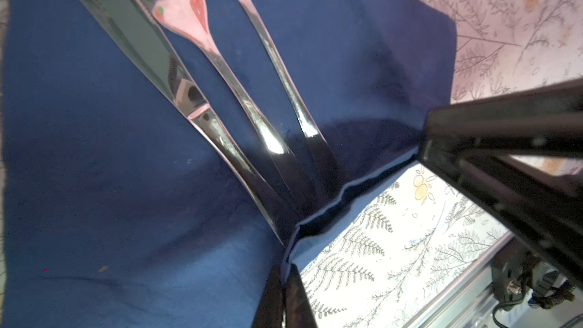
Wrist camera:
**Question:** Hit the fork seen at (175, 3) from its right side, as seen in the image: would it move toward the picture's middle? Format: JSON
**Answer:** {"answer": "no"}

**Question:** Counting everything to the gripper's left as seen by the camera, is the fork seen at (175, 3) one of the things counted? Format: JSON
**Answer:** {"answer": "yes"}

